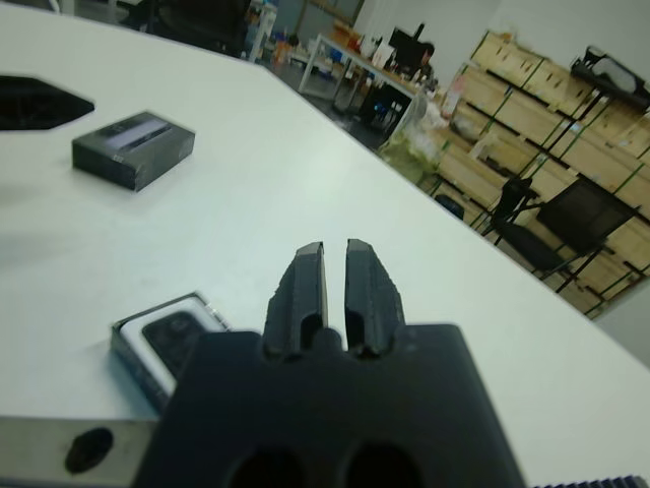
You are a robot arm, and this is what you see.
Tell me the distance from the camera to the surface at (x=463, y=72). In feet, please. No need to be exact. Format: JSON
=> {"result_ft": 9}
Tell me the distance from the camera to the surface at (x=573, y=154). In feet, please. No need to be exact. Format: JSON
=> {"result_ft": 7}
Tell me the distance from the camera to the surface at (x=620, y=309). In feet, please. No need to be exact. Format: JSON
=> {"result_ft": 7}
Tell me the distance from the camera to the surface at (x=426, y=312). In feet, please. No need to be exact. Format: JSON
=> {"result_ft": 1}
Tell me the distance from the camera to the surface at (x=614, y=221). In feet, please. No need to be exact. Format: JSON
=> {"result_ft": 6}
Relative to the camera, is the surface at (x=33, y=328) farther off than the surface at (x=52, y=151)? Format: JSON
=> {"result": false}
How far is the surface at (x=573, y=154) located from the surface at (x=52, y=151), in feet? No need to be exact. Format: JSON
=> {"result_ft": 10}
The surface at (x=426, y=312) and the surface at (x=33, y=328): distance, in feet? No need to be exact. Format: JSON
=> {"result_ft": 1}
